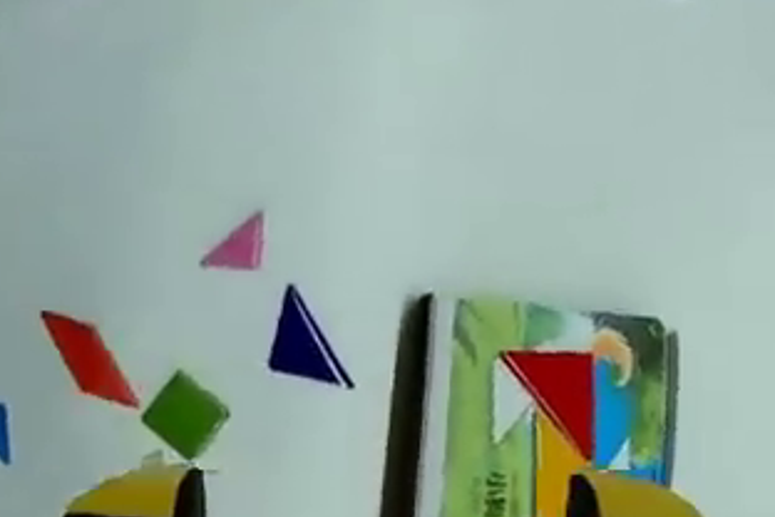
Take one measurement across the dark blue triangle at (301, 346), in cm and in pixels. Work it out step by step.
True size ≈ 3.0 cm
Edges: (269, 366), (322, 334)
Size in pixels = sqrt((322 - 269)^2 + (366 - 334)^2) = 62 px
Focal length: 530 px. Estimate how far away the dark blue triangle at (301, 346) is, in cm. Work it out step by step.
Distance from the camera = focal length * true size / size in pixels = 530 * 3.0 / 62 = 25.6 cm
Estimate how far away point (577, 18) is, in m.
0.357
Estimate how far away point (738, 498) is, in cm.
31.3
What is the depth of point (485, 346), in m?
0.251
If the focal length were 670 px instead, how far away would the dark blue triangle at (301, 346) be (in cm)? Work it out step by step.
Distance from the camera = focal length * true size / size in pixels = 670 * 3.0 / 62 = 32.4 cm
